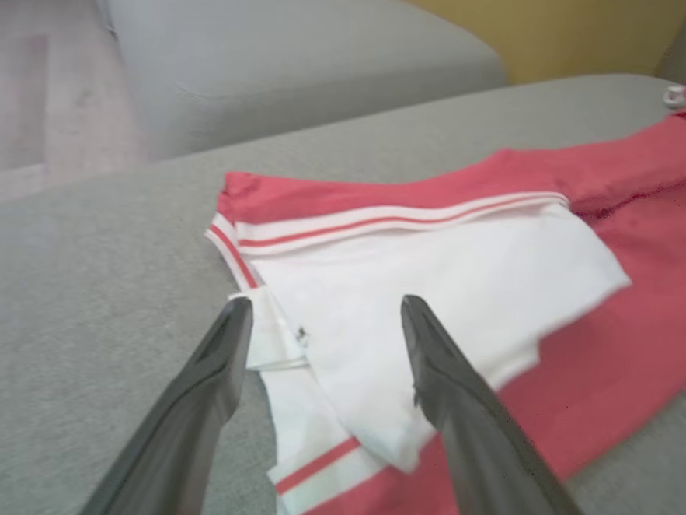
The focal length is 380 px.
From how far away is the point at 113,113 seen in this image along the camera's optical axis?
3.678ft

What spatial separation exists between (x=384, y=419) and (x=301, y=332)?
4.7 centimetres

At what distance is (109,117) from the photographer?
3.604 feet

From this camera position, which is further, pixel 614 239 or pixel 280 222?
pixel 614 239

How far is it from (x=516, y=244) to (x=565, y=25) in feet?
2.048

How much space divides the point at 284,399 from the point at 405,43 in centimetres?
58.9

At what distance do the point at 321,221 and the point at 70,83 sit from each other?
5.009 ft

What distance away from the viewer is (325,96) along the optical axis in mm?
505

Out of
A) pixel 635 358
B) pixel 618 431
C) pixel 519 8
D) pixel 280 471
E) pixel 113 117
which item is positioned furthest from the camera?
pixel 113 117

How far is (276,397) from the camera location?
0.450 feet

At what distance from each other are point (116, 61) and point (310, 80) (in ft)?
4.367

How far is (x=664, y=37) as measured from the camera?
685mm

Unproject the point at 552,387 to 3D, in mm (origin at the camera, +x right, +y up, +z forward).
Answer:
(83, -52, 150)

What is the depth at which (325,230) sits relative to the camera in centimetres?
18.5

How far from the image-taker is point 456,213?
189 mm

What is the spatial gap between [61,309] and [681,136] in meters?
0.407

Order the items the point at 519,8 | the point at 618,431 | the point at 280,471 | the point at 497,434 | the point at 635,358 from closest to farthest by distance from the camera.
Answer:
the point at 497,434, the point at 280,471, the point at 618,431, the point at 635,358, the point at 519,8

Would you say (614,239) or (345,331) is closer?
(345,331)

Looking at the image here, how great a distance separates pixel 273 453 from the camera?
129 millimetres

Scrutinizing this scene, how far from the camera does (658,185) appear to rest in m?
0.233

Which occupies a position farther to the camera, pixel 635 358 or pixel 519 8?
pixel 519 8

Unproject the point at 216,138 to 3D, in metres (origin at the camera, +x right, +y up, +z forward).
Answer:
(-0.156, 0.147, 0.468)

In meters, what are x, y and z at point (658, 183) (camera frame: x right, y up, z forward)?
(0.189, 0.045, 0.232)
